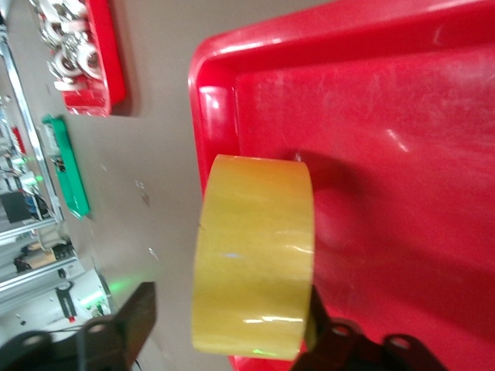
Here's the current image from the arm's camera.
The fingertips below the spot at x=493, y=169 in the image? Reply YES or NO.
YES.

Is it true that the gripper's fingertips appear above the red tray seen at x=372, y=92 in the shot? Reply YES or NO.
NO.

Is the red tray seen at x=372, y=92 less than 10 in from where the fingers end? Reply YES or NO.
YES

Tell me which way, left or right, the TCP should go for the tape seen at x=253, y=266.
Should be right.

